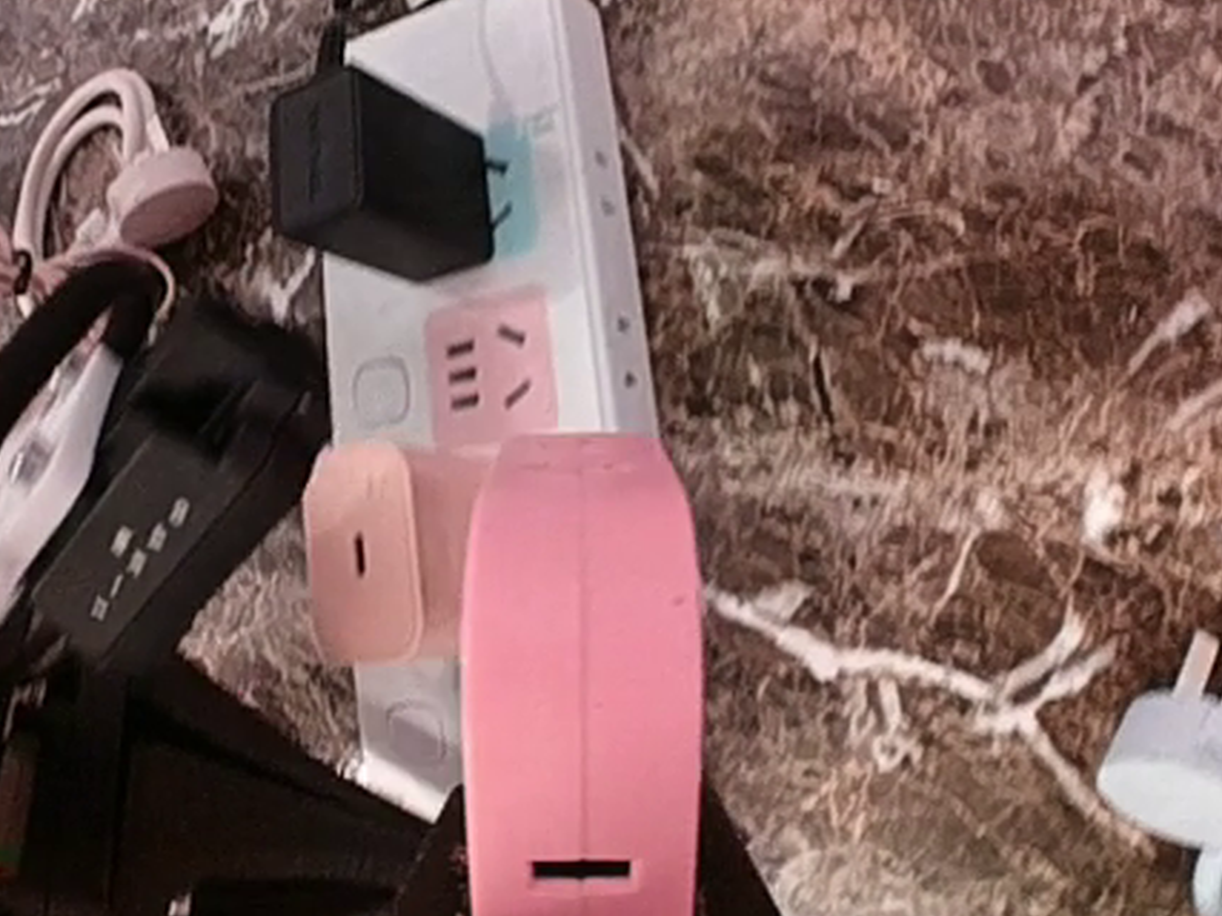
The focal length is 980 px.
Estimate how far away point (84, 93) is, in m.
0.357
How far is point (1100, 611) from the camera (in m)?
0.183
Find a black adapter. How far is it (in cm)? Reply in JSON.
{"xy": [379, 178], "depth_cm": 19.4}
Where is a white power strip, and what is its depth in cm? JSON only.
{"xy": [525, 344], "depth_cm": 22.1}
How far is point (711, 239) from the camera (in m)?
0.238
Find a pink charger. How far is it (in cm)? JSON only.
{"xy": [582, 573], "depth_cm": 6.5}
